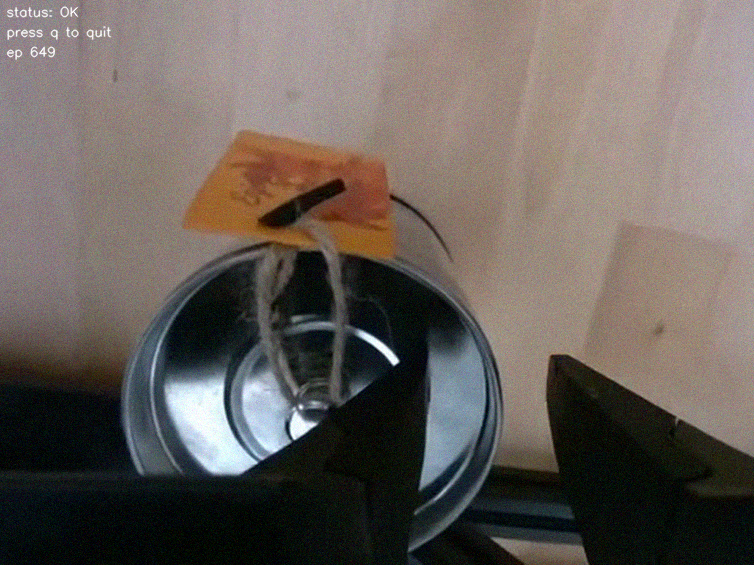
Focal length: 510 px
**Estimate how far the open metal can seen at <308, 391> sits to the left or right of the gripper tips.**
3.6 cm to the left.

